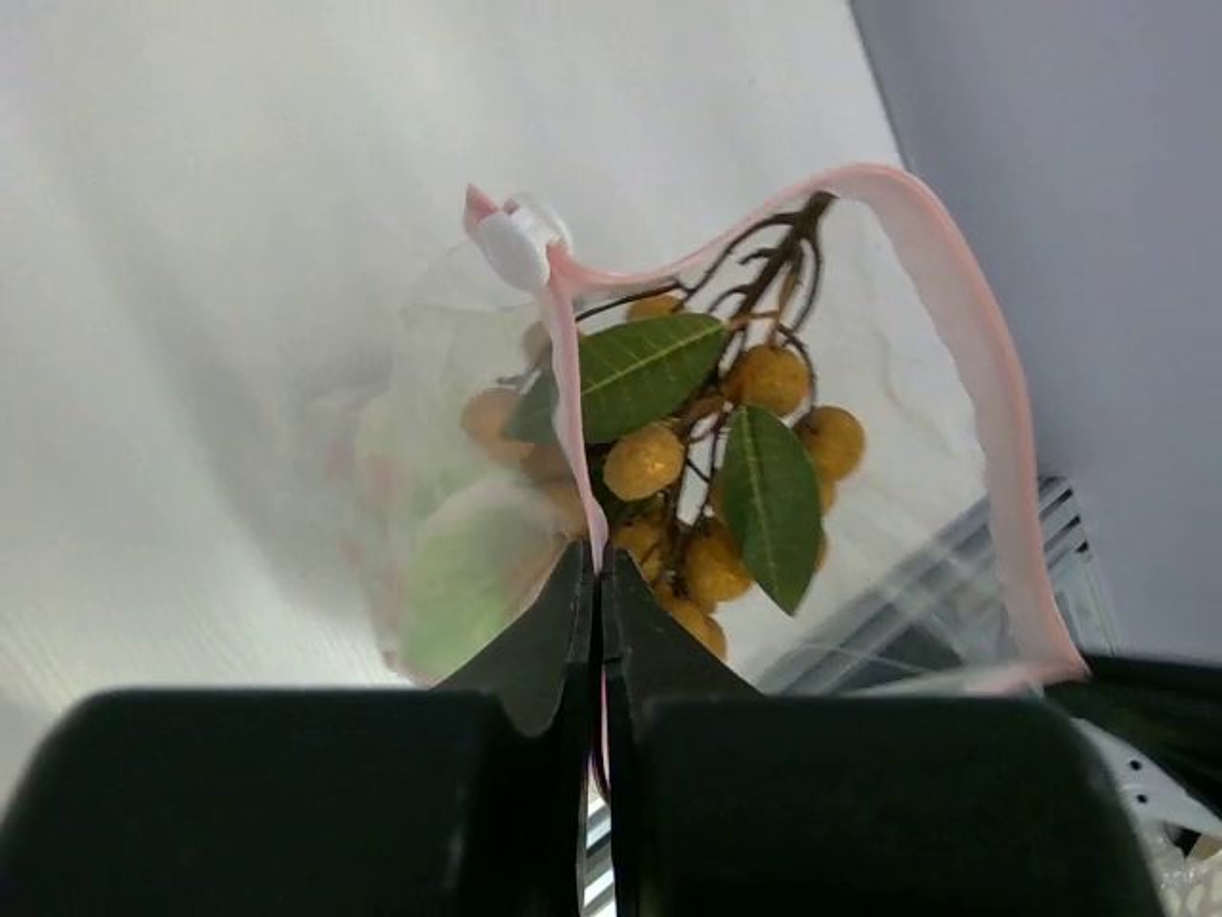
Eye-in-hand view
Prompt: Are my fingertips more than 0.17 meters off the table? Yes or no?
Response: yes

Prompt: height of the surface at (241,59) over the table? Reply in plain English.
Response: Its height is 0.000 meters.

